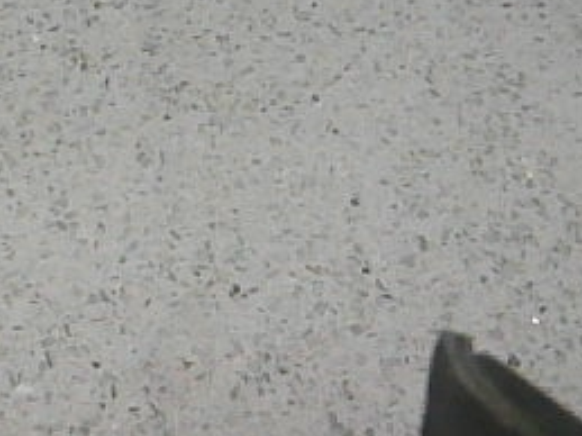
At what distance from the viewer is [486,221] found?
0.292 m

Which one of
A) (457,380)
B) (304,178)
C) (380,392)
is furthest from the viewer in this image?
(304,178)

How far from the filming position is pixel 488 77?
0.313 m

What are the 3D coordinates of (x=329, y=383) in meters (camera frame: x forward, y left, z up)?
(0.267, -0.009, -0.039)

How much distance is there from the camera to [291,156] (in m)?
0.295

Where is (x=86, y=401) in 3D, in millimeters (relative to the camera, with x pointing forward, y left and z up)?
(257, 48, -43)

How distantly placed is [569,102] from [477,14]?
3.6 centimetres

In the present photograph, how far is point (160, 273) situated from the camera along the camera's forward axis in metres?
0.275

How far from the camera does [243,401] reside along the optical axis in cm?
26.2

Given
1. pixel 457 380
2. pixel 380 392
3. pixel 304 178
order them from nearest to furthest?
pixel 457 380, pixel 380 392, pixel 304 178

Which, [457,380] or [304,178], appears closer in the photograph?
[457,380]

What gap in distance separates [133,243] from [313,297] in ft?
0.154

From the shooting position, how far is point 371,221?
0.945ft

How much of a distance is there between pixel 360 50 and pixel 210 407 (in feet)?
0.369

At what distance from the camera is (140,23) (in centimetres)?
30.9

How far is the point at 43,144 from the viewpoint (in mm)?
287

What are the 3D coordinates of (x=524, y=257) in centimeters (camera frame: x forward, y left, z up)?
(28.8, -5.8, -1.0)

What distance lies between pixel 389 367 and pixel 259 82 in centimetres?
8.7

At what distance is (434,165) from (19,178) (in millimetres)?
110

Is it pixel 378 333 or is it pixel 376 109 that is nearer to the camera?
pixel 378 333

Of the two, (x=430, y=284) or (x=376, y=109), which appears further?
(x=376, y=109)

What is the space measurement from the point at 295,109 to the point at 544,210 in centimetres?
7.0

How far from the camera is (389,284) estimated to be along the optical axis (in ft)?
0.921
